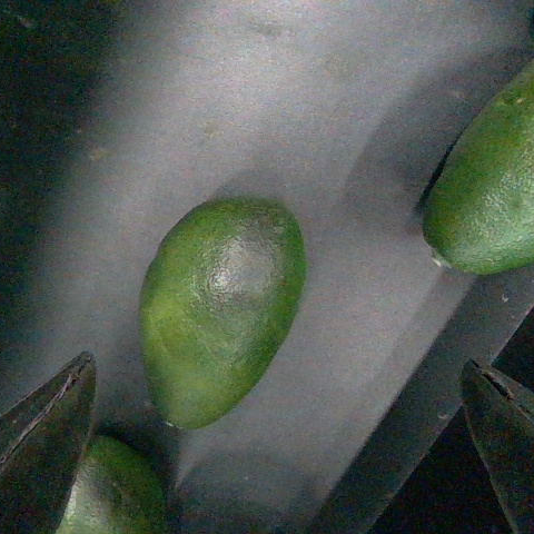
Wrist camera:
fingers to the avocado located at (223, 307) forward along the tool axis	40 millimetres
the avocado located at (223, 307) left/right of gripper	left
